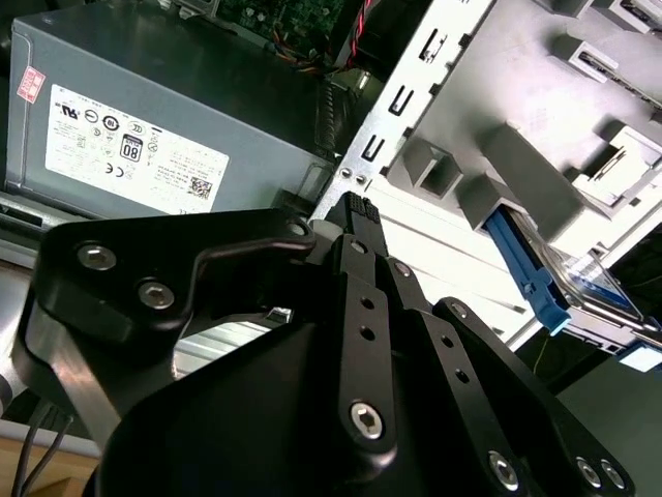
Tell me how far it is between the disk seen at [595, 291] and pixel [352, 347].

27.6cm

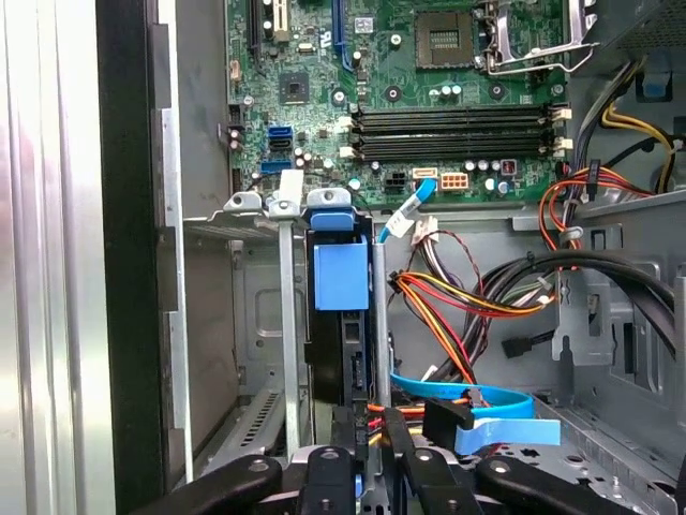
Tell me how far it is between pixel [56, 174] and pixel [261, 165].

16.9cm

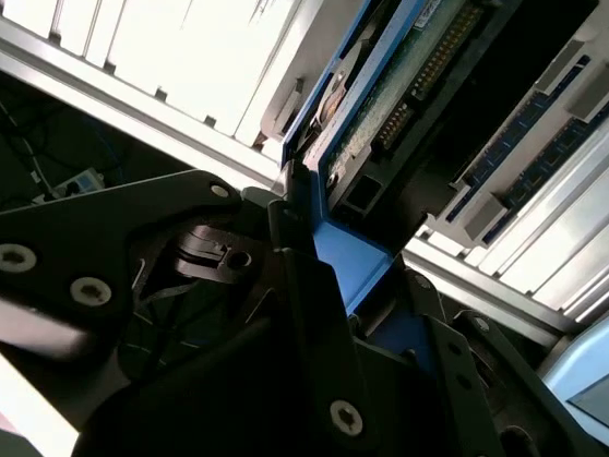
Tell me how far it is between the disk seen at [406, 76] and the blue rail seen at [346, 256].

5.2cm

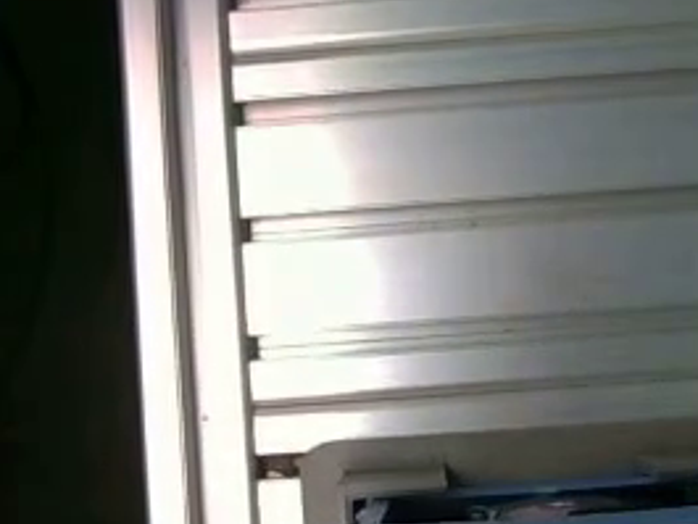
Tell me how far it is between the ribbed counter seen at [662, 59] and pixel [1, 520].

103.7cm

